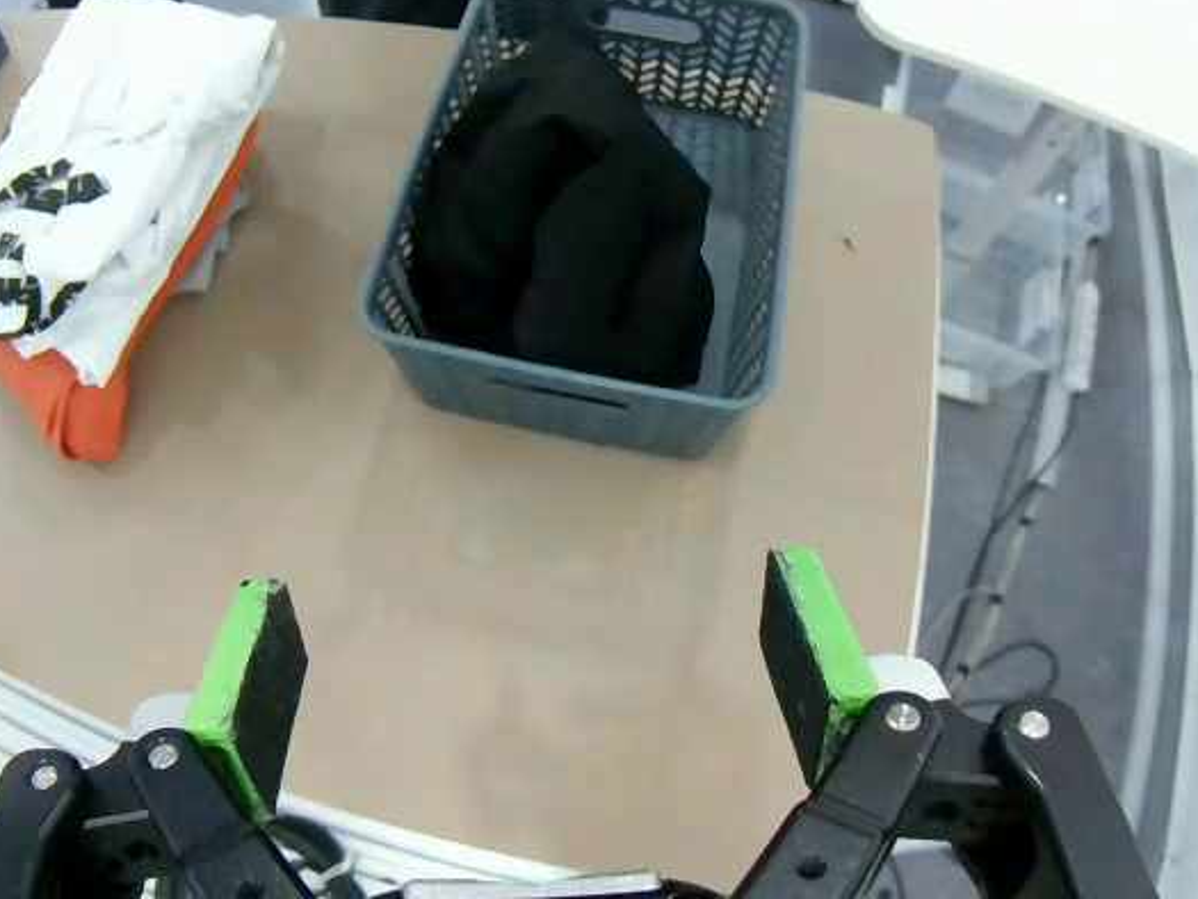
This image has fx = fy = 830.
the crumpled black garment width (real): 6.5 in
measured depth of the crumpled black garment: 16.5 in
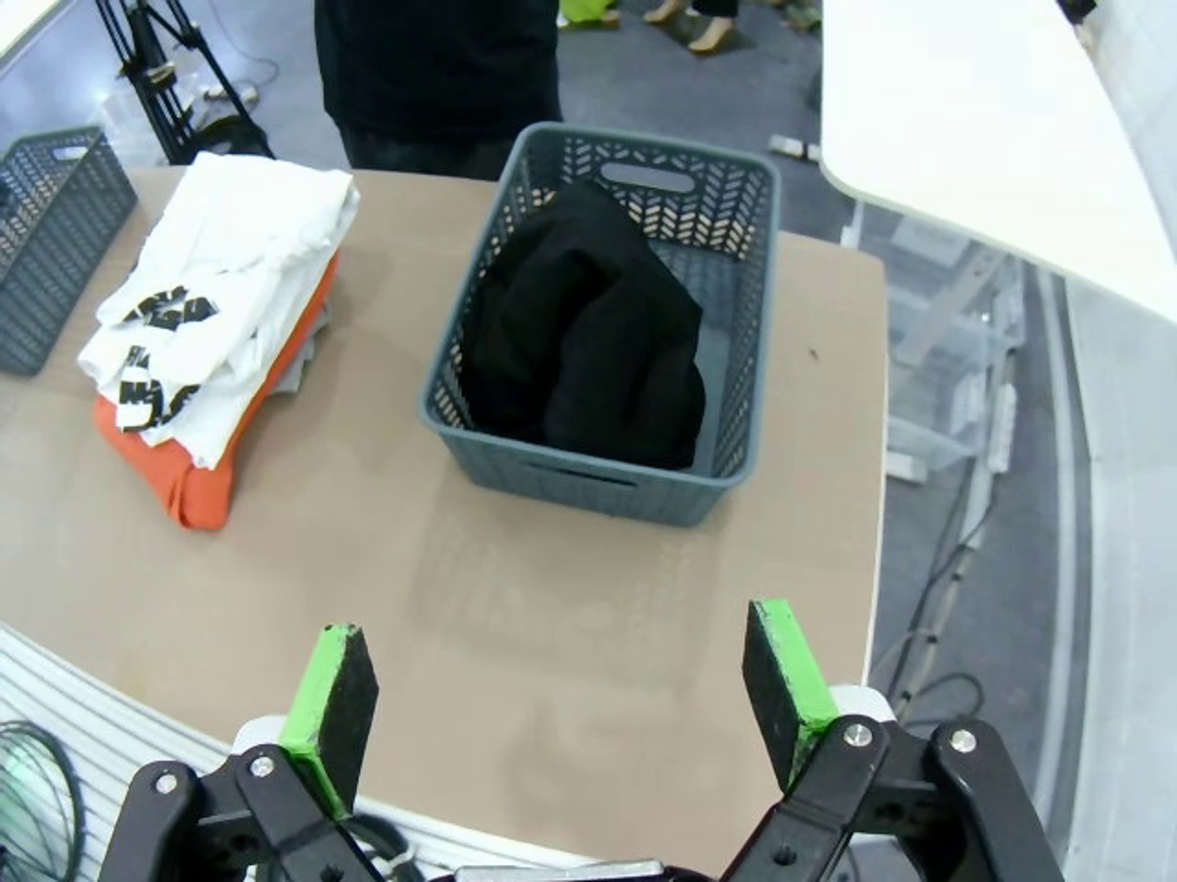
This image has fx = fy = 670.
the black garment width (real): 6.5 in
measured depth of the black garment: 16.5 in
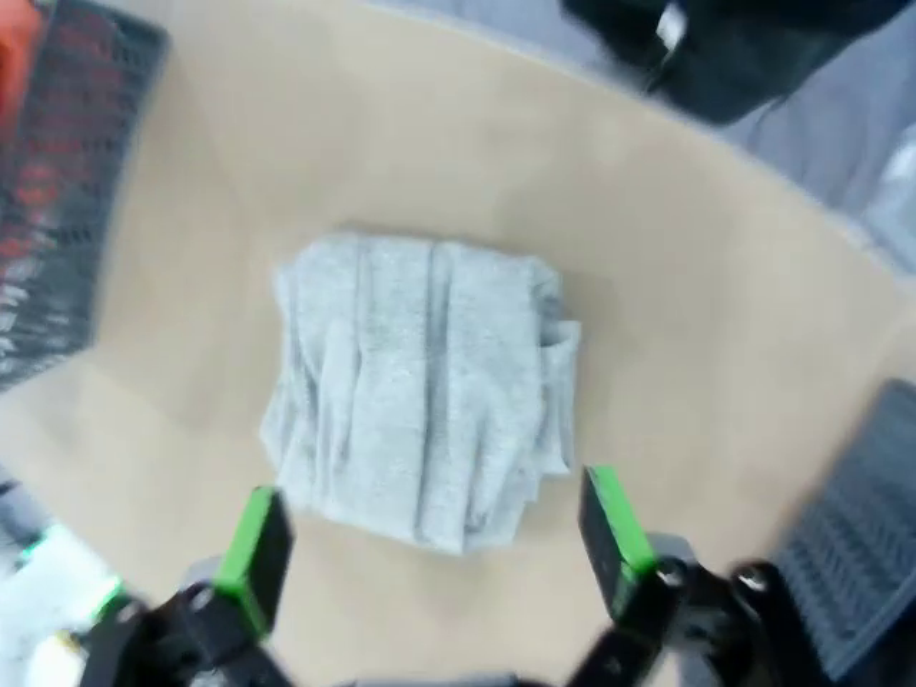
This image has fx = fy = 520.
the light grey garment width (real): 6.8 in
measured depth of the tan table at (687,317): 11.0 in
